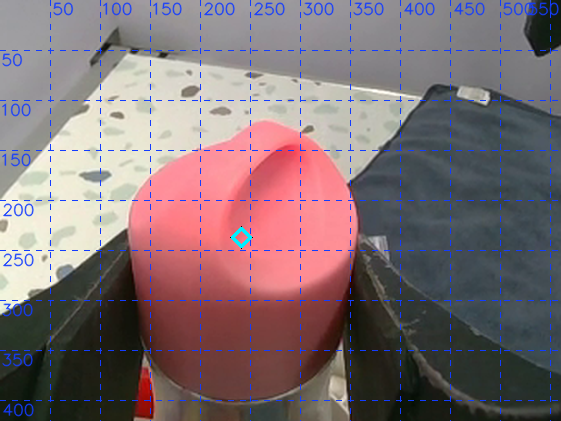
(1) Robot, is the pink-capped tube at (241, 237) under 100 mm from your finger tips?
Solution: yes
